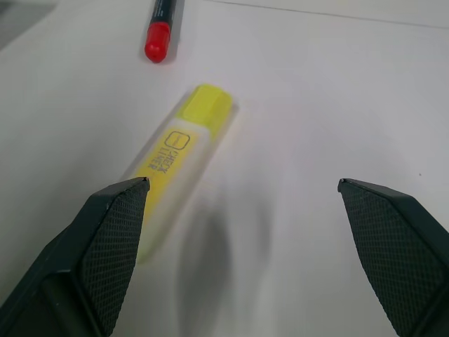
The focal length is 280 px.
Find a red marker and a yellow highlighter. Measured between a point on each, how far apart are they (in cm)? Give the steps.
Red marker: pixel (159, 29), depth: about 22.9 cm
Yellow highlighter: pixel (172, 164), depth: about 15.7 cm
Gap across the image: about 11.6 cm
Depth gap = 22.9 - 15.7 = 7.2 cm
Distance = sqrt(gap across the image^2 + depth gap^2) = sqrt(11.6^2 + 7.2^2) = 13.7 cm
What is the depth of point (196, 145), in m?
0.168
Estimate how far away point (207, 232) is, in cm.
15.5
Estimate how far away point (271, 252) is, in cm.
14.9
